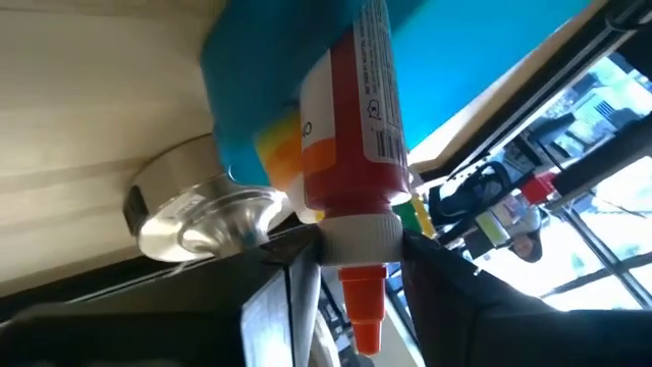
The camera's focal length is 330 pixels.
<question>Compared with the point at (493, 221), is the point at (479, 129) closer to the camera?</question>
<answer>Yes.</answer>
<question>Between the point at (324, 111) and the point at (553, 94), which is further from where the shot was taken? Answer in a sentence.</question>
<answer>Measured from the camera, the farther of the point at (553, 94) and the point at (324, 111) is the point at (553, 94).</answer>
<question>Give me the depth of the point at (601, 228). In cm, please. Round it. Answer in a sentence.</question>
<answer>Seen from the camera, the point at (601, 228) lies at a depth of 295 cm.</answer>
<question>the point at (558, 267) vs the point at (386, 214), which is further away
Answer in a sentence.</question>
<answer>Depth comparison of the point at (558, 267) and the point at (386, 214): the farther is the point at (558, 267).</answer>
<question>I want to know how far the point at (558, 267) is from the point at (601, 228). In cm, please. Round it. Answer in a sentence.</question>
<answer>The direct distance between the point at (558, 267) and the point at (601, 228) works out to 51 cm.</answer>
<question>What is the distance between the point at (493, 221) and the point at (386, 214), measured point to point? In cm, please. Round it. Answer in a sentence.</question>
<answer>Between the point at (493, 221) and the point at (386, 214), the distance is 233 cm.</answer>
<question>How far apart, point to point, are the point at (479, 129) and the point at (553, 94)? In cm, please. Round it. Answer in a sentence.</question>
<answer>A straight line from the point at (479, 129) to the point at (553, 94) would be 10 cm long.</answer>
